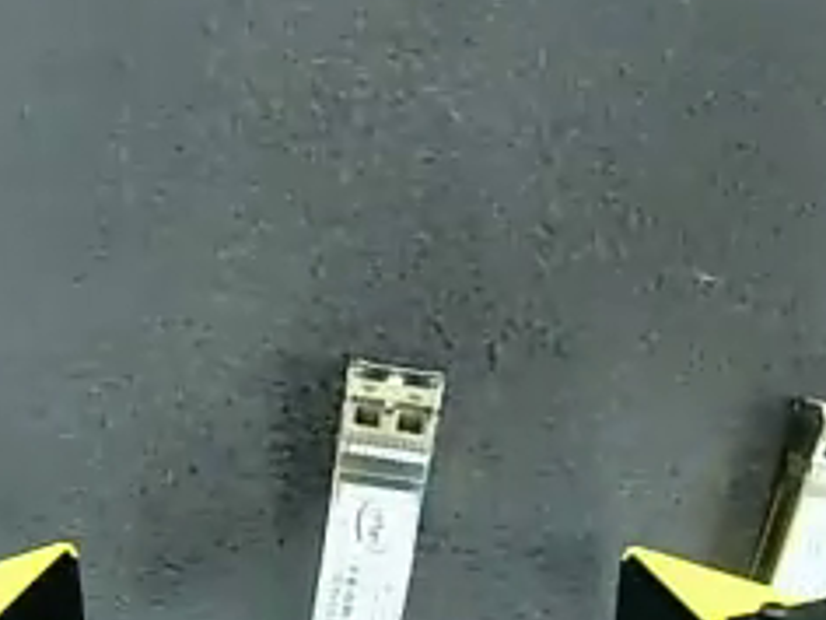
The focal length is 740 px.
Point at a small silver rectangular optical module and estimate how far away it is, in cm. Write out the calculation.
Pixel: (376, 530)
Opposite edges: (325, 526), (415, 540)
Apparent span = √((415 − 325)² + (540 − 526)²) = 91 px
Real span ≈ 1.4 cm
Distance from the camera = focal length × real span / apparent span = 740 × 1.4 / 91 = 11.4 cm
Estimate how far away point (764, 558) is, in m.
0.106
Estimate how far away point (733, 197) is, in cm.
10.9
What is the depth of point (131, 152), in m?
0.118
